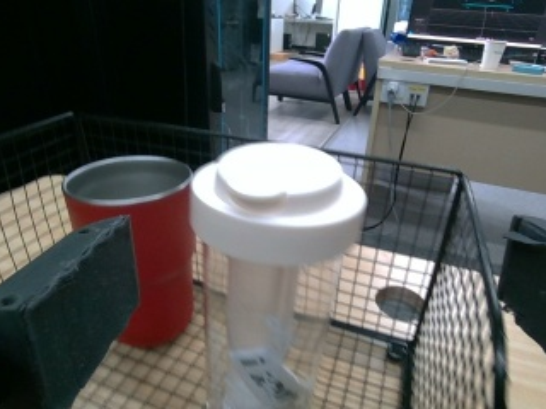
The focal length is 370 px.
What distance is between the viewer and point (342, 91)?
335.2cm

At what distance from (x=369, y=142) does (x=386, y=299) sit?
124.4 cm

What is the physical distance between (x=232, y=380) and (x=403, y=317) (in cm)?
20.0

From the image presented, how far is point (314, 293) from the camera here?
0.169m

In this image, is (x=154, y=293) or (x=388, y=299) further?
(x=388, y=299)

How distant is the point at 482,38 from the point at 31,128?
1.769 m

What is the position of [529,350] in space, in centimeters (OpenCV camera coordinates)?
(22.5, 12.8, 31.5)

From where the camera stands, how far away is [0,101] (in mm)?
1202

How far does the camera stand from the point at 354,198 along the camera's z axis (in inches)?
6.81

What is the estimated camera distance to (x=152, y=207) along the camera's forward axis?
9.14 inches

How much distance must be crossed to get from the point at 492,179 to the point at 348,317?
134.2 cm

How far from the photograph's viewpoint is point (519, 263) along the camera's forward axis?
0.080 meters

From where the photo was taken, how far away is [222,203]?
15.7 centimetres

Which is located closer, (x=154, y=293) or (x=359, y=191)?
(x=359, y=191)

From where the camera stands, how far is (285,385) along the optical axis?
196 mm

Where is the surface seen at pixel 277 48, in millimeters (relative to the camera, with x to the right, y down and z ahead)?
(56, -1858, 4403)

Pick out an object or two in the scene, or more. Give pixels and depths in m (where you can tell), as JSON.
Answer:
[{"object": "desk", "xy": [512, 128], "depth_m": 1.298}, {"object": "red cup", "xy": [137, 230]}, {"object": "tumbler", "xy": [278, 205], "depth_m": 0.150}]
